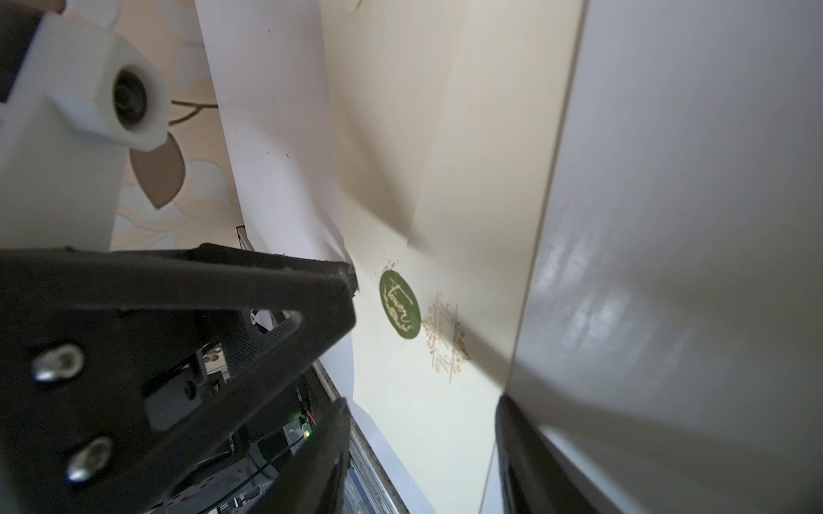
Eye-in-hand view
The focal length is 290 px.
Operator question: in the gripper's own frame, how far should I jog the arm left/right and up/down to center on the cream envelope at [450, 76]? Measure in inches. Right: 0.3 inches, up: 3.6 inches.
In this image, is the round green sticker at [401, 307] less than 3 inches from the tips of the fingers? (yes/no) Yes.
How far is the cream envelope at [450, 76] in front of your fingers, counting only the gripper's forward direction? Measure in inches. 0.9 inches.
